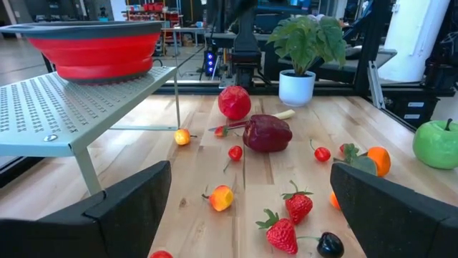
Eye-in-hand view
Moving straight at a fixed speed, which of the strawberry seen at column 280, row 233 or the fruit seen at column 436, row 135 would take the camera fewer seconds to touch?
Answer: the strawberry
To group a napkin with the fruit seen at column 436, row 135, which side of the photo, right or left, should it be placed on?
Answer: right
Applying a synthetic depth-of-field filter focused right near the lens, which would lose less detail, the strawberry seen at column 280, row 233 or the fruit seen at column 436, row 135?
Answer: the strawberry
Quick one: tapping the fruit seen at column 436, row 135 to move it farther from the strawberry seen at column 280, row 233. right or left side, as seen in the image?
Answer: left
